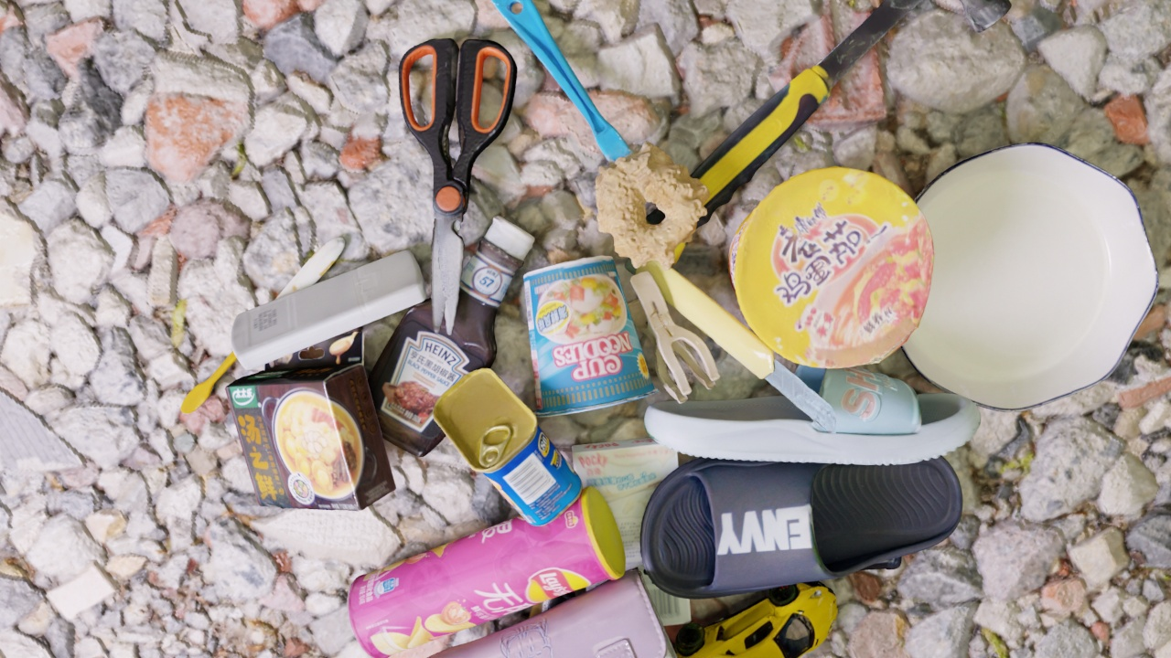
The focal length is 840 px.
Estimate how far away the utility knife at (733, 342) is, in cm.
61.9
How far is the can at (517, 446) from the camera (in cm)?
62.6
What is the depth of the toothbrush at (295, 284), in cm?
67.3
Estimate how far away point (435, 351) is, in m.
0.64
